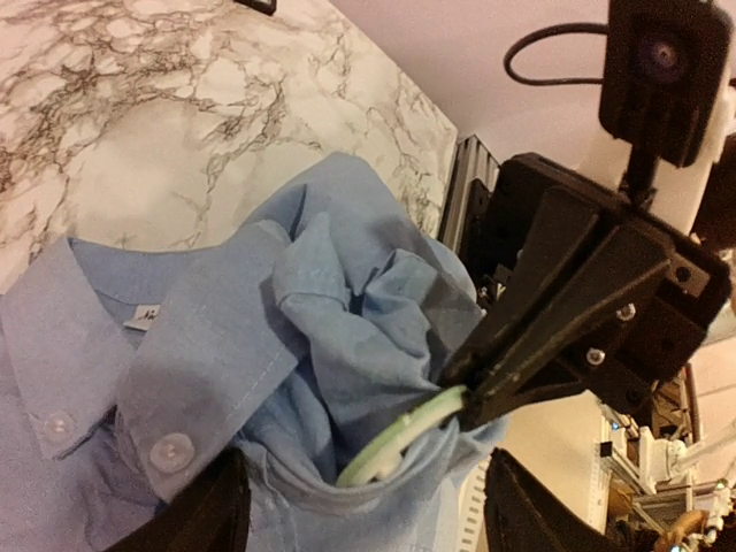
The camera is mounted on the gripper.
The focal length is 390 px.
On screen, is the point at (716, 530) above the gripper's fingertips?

No.

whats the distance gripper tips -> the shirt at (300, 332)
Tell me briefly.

Roughly 1.6 in.

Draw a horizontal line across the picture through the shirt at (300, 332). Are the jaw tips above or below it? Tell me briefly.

In the picture, the jaw tips are below the shirt at (300, 332).

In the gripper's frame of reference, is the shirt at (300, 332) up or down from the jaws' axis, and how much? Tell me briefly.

You'd move 1.2 in up.

